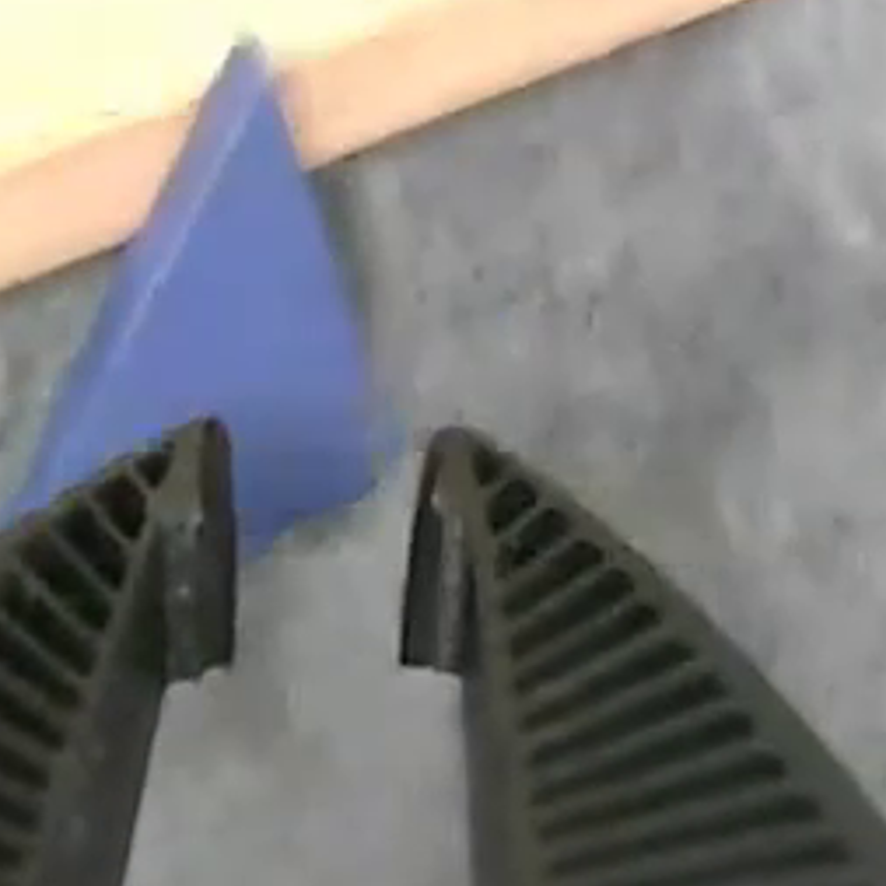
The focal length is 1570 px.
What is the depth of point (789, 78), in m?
0.181
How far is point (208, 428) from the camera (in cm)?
12.6
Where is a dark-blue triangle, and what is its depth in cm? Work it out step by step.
Position in the image: (229, 299)
Opposite edges: (113, 277), (373, 400)
Apparent span = sqrt((373 - 113)**2 + (400 - 277)**2) = 288 px
Real span ~ 2.8 cm
Depth = focal length * real span / apparent span = 1570 * 2.8 / 288 = 15.3 cm
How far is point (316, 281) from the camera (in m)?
0.149
